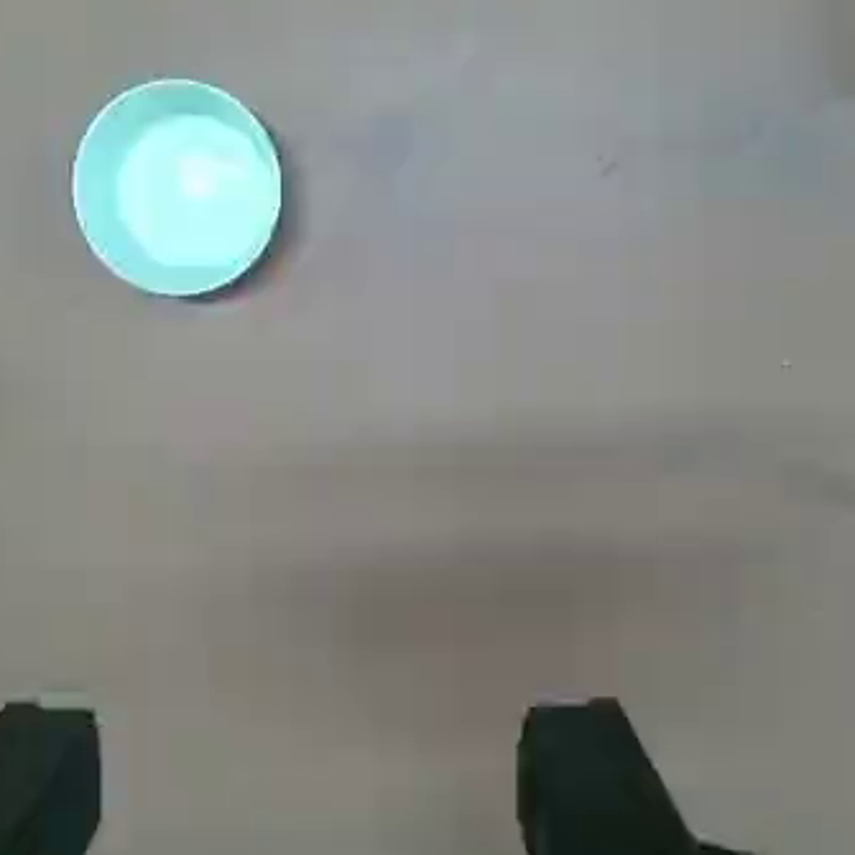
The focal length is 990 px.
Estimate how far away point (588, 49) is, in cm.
57.5
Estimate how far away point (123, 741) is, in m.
0.658
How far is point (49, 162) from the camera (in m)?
0.601
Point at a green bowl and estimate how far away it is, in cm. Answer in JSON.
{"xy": [177, 172], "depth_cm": 59.4}
